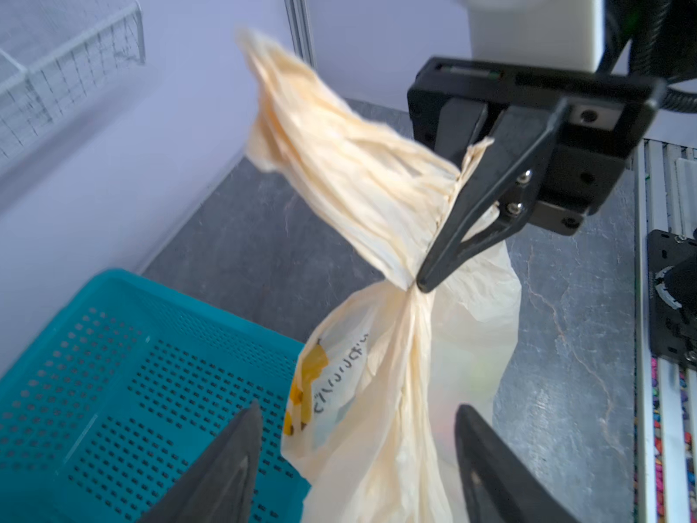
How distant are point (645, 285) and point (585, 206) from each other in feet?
1.415

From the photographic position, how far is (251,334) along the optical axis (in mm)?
316

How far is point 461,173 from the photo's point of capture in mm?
123

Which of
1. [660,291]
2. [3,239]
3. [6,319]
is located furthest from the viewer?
[660,291]

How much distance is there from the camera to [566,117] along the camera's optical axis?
0.405ft

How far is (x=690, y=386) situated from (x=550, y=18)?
489mm

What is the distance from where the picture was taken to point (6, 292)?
1.205 ft

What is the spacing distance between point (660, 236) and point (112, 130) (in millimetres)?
832

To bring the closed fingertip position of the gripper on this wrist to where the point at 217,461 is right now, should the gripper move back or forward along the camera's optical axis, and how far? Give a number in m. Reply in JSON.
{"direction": "back", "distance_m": 0.025}

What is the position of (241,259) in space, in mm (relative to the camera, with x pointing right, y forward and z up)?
(-177, 489, 3)

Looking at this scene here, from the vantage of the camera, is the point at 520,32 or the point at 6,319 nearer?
the point at 520,32

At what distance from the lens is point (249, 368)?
0.395 metres

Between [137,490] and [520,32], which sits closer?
[520,32]

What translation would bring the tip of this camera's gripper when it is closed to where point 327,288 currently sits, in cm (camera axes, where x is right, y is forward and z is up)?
(-3.2, 35.9, 1.1)

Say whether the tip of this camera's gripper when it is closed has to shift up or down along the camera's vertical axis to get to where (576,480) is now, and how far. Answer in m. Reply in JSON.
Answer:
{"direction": "down", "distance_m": 0.175}

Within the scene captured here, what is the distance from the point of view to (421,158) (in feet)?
0.394

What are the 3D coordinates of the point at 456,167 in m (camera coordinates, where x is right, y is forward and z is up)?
(0.047, 0.126, 0.038)

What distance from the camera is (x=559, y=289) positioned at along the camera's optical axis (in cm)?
43.0

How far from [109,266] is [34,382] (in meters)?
0.186

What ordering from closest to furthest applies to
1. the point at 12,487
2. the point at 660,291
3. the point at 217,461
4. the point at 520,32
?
the point at 217,461
the point at 520,32
the point at 12,487
the point at 660,291

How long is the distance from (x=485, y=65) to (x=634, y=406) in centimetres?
43.4

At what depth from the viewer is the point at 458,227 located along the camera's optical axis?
118 millimetres

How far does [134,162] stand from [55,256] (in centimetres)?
16.1

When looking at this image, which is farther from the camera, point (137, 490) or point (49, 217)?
point (49, 217)

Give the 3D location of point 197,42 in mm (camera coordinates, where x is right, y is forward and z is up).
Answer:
(-250, 484, 339)

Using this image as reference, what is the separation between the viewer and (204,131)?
0.545 metres

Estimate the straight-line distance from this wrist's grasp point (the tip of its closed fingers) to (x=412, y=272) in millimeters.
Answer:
58
